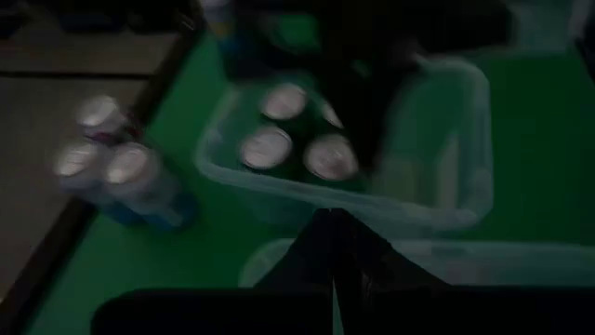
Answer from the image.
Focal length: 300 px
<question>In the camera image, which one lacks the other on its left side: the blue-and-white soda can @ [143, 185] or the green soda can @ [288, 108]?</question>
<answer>the blue-and-white soda can</answer>
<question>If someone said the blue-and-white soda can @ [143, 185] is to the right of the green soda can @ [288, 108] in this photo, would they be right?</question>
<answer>no</answer>
